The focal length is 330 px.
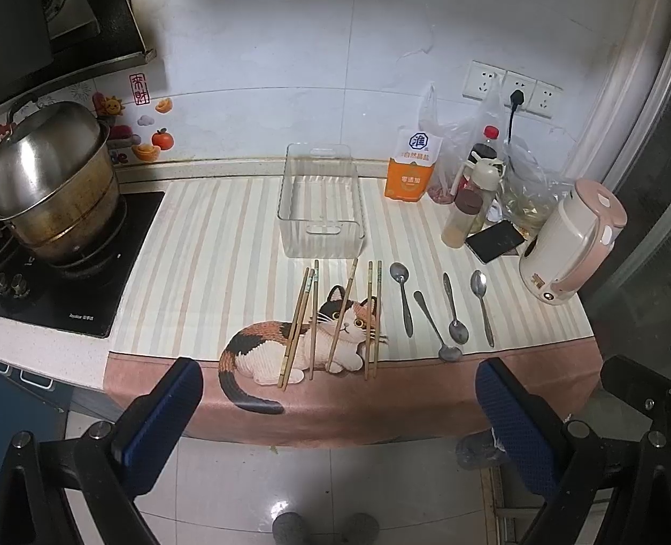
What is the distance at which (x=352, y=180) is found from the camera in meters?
0.768

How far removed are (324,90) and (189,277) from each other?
0.472 m

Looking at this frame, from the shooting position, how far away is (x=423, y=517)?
933 millimetres

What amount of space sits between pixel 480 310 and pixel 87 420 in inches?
59.92

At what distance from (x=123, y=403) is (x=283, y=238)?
0.427 meters

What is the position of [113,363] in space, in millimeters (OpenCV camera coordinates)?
(-391, 162, 465)

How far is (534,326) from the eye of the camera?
0.569 metres

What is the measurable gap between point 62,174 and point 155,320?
314 mm

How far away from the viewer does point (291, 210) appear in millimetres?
708

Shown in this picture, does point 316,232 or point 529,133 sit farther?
point 529,133

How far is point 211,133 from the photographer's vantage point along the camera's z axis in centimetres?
68.3

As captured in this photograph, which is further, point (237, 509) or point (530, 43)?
point (237, 509)

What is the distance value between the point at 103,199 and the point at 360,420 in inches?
24.11

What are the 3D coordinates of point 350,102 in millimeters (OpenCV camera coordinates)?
(32, -367, 639)

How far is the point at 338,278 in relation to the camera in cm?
61.1

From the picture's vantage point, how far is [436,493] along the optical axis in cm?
99.2

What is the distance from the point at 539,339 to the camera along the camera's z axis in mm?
551

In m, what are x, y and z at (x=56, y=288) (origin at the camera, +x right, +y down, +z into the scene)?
(-0.614, 0.040, 0.528)

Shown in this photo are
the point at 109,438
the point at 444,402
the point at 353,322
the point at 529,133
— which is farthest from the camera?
the point at 529,133

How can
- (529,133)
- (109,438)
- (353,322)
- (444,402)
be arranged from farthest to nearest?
(529,133) > (353,322) > (444,402) > (109,438)

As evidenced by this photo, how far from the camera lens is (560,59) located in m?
0.498

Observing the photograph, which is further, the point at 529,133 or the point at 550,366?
the point at 529,133

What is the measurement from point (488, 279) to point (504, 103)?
1.362 ft
